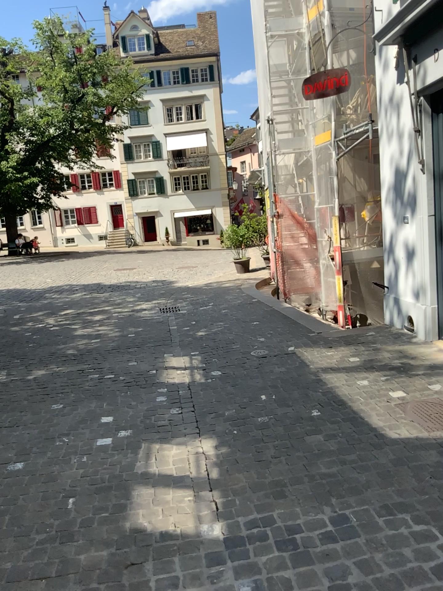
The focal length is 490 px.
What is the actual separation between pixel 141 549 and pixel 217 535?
35 cm

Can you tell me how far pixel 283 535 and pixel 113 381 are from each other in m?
2.81

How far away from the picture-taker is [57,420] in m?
3.86

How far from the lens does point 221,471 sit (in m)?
2.91

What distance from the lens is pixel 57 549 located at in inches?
90.2

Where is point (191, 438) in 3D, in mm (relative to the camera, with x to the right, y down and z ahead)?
(-212, 995, 3385)

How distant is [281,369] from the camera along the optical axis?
183 inches

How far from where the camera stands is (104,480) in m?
2.90

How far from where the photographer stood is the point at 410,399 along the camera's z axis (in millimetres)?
3635

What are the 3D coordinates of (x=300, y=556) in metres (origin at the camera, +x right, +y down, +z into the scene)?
(0.33, 1.12, 2.11)

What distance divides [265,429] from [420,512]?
4.19 ft

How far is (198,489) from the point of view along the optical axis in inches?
108

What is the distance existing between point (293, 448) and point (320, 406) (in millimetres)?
684

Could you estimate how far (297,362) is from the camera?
4820mm

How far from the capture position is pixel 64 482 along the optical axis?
291 cm

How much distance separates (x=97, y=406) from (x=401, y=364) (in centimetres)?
270

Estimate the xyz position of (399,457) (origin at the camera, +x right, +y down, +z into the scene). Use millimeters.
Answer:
(1012, 934, 2820)
